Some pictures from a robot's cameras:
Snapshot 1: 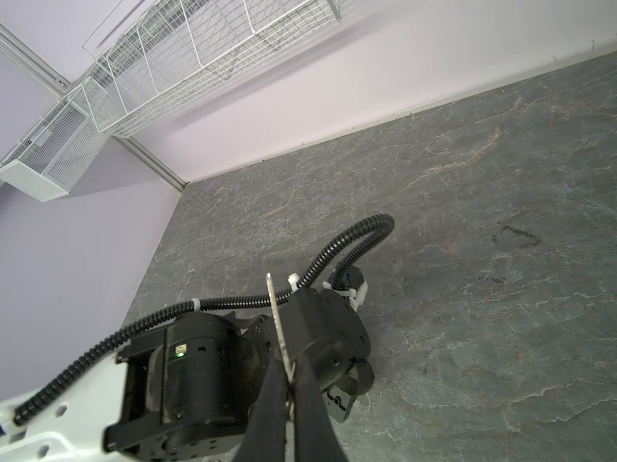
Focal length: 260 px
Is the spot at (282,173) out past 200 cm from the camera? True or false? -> false
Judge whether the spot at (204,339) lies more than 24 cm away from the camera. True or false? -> false
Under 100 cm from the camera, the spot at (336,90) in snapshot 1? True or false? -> true
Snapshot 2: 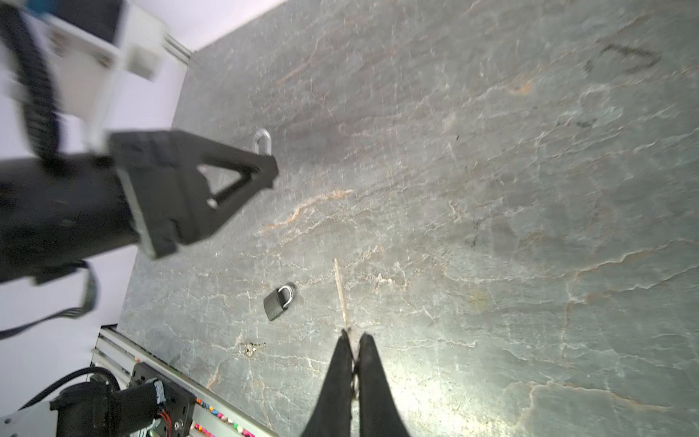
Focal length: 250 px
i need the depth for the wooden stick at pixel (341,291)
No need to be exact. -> roughly 30 cm
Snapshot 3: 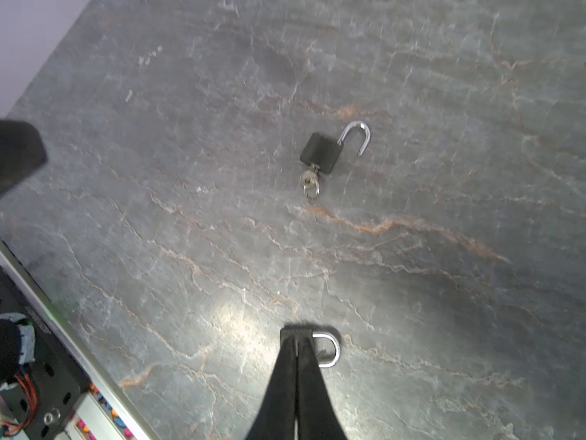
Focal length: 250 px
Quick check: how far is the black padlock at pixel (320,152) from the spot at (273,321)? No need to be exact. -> roughly 16 cm
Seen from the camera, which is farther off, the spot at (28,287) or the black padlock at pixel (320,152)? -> the spot at (28,287)
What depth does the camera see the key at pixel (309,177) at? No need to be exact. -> roughly 24 cm
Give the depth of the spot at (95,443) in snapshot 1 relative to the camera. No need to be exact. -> roughly 14 cm
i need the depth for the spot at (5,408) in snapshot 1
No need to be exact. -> roughly 16 cm
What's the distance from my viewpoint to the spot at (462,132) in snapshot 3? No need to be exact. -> roughly 22 cm
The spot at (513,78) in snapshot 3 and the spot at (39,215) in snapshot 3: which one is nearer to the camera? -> the spot at (513,78) in snapshot 3
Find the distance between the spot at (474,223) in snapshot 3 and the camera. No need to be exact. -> roughly 21 cm
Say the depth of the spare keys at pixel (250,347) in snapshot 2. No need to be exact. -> roughly 36 cm
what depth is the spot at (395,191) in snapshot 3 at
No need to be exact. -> roughly 23 cm
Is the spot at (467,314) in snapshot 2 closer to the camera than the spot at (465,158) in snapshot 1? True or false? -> true
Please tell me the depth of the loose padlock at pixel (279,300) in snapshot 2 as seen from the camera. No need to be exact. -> roughly 34 cm
